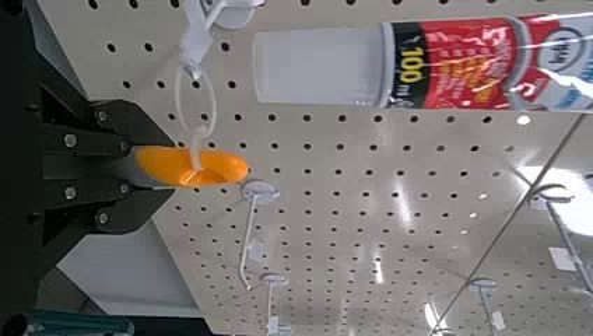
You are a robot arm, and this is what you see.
depth of the white hook located at (196, 46)
13.9 centimeters
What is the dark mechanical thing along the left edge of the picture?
It is a black gripper.
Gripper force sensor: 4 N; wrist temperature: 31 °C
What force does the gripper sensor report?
The gripper force sensor reports 4 N.
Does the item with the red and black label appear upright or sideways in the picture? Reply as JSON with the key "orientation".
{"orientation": "sideways"}
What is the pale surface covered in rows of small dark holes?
It is a pegboard panel.
